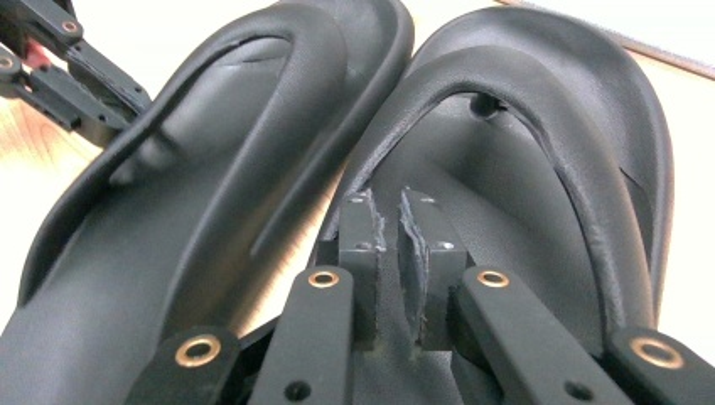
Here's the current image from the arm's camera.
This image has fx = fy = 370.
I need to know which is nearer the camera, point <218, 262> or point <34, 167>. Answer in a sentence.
Comparing point <218, 262> with point <34, 167>, the nearer to the camera is point <218, 262>.
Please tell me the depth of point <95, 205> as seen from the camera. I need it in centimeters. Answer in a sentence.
Point <95, 205> lies at roughly 17.0 centimetres from the camera.
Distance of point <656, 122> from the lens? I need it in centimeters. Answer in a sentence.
Seen from the camera, point <656, 122> lies at a depth of 14.1 centimetres.
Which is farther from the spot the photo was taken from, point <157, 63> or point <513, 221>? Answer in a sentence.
Of point <157, 63> and point <513, 221>, the camera is farther from point <157, 63>.
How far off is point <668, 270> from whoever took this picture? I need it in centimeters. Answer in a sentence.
Along the camera's viewing axis, point <668, 270> is 13.2 centimetres out.
